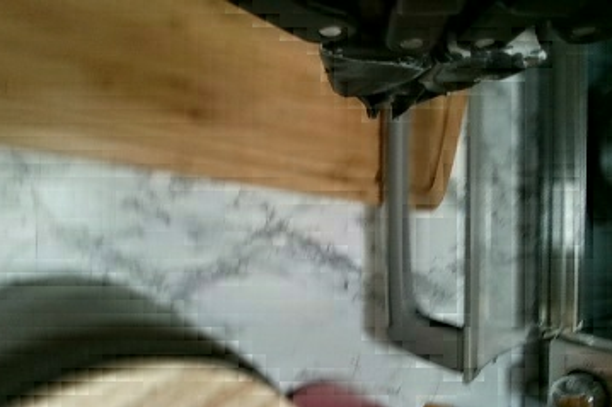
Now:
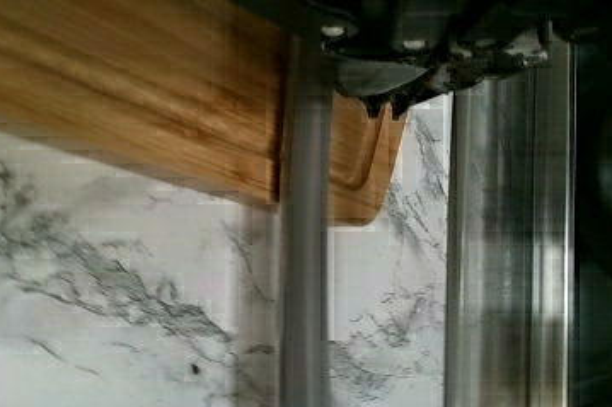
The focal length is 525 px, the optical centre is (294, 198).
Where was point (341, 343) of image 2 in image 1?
[423, 274]
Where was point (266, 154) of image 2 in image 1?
[375, 179]
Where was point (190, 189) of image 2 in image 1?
[338, 199]
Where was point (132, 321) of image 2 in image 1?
[317, 263]
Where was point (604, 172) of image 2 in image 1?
[604, 156]
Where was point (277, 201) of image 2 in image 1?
[382, 201]
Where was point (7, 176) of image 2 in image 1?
[266, 204]
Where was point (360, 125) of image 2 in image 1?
[428, 153]
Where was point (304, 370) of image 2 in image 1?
[399, 285]
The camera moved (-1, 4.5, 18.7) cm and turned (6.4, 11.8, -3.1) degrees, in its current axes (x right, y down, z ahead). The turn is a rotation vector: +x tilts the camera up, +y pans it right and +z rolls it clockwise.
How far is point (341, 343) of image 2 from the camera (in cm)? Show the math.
In image 1: (423, 274)
Lens distortion: small
Without the rotation = (423, 274) rotated by (-6.4, -11.8, 3.1) degrees = (308, 336)
Shift in x = 308 − 341 = -33 px
Pixels from centre = 308 − 294 = 14 px
Depth = (focal length × move right − pixels from centre × move ahead) ÷ shift = (525 × (-1) − 14 × 18.7) ÷ (-33) = (-525 − 261.8) ÷ (-33) = -786.8 ÷ (-33) = 23.8 cm
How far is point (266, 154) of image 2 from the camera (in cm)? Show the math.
In image 1: (375, 179)
Lens distortion: small
Without the rotation = (375, 179) rotated by (-6.4, -11.8, 3.1) degrees = (266, 239)
Shift in y = 239 − 154 = 85 px
Pixels from centre = 239 − 198 = 41 px
Depth = (focal length × move down − pixels from centre × move ahead) ÷ shift = (525 × 4.5 − 41 × 18.7) ÷ 85 = (2362.5 − 766.7) ÷ 85 = 1595.8 ÷ 85 = 18.8 cm
